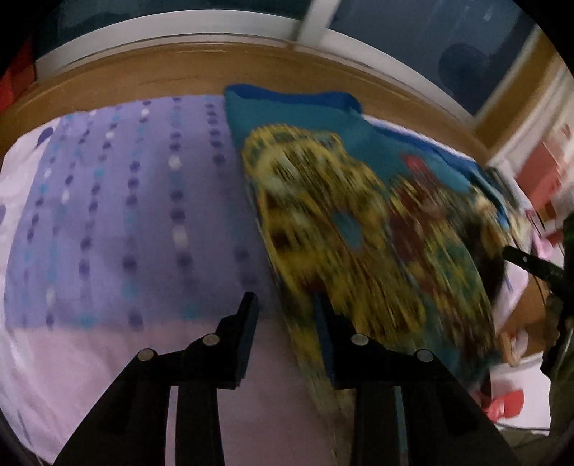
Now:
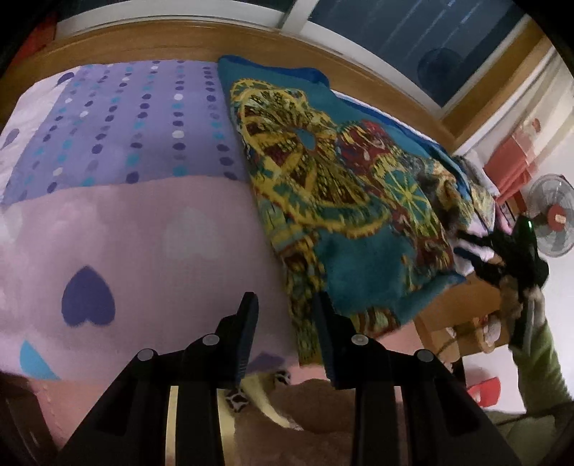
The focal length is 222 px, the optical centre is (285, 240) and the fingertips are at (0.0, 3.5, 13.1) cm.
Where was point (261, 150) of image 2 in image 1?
[295, 285]
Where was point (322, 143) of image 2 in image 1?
[370, 231]
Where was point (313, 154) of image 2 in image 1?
[361, 258]
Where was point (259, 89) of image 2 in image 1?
[281, 145]
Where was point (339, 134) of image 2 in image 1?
[388, 204]
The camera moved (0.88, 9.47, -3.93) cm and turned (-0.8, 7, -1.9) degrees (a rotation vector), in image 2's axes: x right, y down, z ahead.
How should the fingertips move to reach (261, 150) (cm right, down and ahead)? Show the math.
In image 1: (295, 285)
Lens distortion: small
Without the rotation = (295, 285) rotated by (0.8, -7, 1.9) degrees = (266, 282)
Parallax in y = 282 - 150 = 132 px
Pixels from centre = 282 - 240 = 42 px
Depth = (focal length · move down - pixels from centre · move ahead) / parallax = (222 · 9.47 - 42 · (-3.93)) / 132 = (2102.34 - (-165.06)) / 132 = 2267.4 / 132 = 17.2 cm
Right of the camera ≈ -2.0 cm
Down from the camera ≈ -7.4 cm
From the fingertips = (right, down, depth) - fingertips = (-2.0, -7.4, 17.2) - (0.0, 3.5, 13.1) = (-2.0, -10.9, 4.1) cm
Is that point where the fingertips would close? no
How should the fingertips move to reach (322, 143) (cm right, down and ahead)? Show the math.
In image 1: (370, 231)
Lens distortion: too large to triangulate
Estimated depth ≈ 21.6 cm
Right of the camera ≈ 3.8 cm
Down from the camera ≈ -10.2 cm
From the fingertips = (right, down, depth) - fingertips = (3.8, -10.2, 21.6) - (0.0, 3.5, 13.1) = (3.8, -13.7, 8.5) cm
Is that point where the fingertips would close? no
